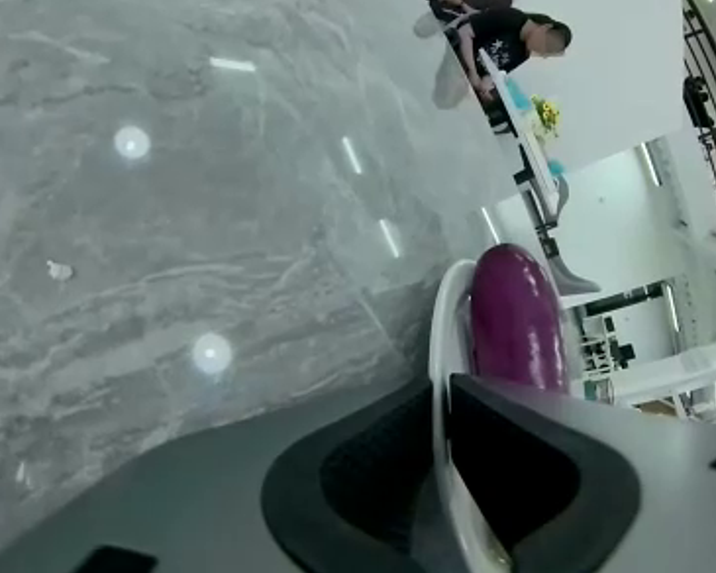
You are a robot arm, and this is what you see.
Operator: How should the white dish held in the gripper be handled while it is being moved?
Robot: It should be gripped firmly and moved slowly so that whatever is resting on it does not roll off.
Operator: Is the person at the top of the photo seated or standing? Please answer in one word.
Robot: Seated
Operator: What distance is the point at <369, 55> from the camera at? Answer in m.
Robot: It's about 0.17m away.
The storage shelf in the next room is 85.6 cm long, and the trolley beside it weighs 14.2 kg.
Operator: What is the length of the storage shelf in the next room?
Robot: 85.6 cm
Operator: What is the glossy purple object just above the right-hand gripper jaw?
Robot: It appears to be an eggplant.
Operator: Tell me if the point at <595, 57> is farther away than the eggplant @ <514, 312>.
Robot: yes
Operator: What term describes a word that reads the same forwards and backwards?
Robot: A palindrome
